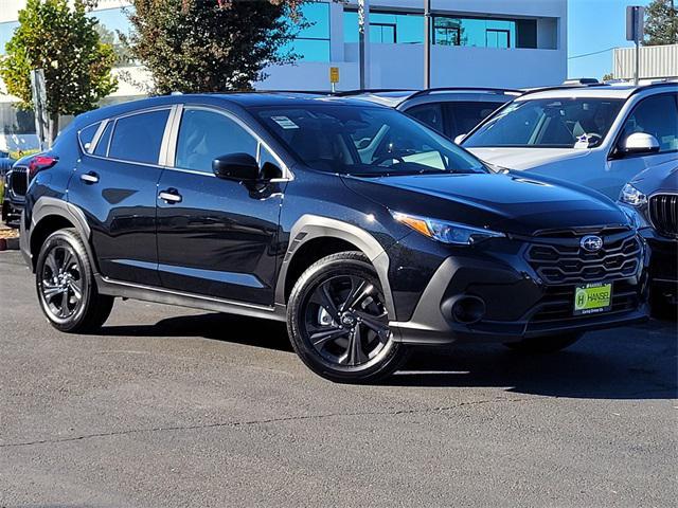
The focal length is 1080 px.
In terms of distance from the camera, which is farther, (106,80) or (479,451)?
(106,80)

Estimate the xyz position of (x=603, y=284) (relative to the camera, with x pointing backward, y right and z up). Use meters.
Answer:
(-6.14, 1.51, -0.17)

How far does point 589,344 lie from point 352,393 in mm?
2248

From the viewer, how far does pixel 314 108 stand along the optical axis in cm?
727

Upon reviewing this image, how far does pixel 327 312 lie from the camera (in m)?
6.25

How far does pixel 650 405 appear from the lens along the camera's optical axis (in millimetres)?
5824

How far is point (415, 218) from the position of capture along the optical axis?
19.4ft

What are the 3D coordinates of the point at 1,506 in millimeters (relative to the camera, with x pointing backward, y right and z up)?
(-4312, -1352, -1012)

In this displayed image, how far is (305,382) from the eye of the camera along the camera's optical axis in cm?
631

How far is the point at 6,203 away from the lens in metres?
13.0

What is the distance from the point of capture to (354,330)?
6168mm

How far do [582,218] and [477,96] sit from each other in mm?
6760

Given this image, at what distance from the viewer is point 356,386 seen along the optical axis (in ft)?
20.3

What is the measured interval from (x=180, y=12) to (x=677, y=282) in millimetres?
15281

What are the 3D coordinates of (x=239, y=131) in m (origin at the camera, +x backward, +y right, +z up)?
(-6.97, -0.64, 0.79)

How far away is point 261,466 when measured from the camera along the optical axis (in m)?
4.75

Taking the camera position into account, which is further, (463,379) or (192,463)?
(463,379)

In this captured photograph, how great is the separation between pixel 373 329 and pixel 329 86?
3324cm

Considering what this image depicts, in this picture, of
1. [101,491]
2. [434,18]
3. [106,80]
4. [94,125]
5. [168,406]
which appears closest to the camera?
[101,491]

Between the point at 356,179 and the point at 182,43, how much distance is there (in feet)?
52.9

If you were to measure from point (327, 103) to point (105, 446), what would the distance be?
126 inches

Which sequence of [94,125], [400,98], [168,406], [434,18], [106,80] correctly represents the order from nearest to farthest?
1. [168,406]
2. [94,125]
3. [400,98]
4. [106,80]
5. [434,18]

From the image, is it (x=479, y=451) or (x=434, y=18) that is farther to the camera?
(x=434, y=18)
